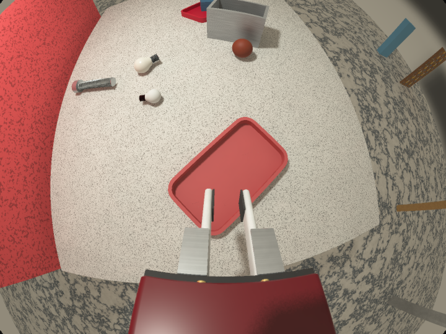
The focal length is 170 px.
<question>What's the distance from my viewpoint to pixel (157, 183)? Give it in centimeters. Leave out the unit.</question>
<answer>25.4</answer>
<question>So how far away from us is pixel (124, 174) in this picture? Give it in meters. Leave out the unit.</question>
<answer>0.254</answer>
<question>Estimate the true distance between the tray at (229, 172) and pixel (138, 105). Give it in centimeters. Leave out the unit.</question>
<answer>20.8</answer>
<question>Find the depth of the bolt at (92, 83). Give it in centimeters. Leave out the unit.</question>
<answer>26.3</answer>
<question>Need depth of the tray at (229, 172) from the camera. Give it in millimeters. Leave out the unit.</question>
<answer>260</answer>
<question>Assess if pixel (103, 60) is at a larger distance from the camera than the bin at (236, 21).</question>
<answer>Yes.</answer>
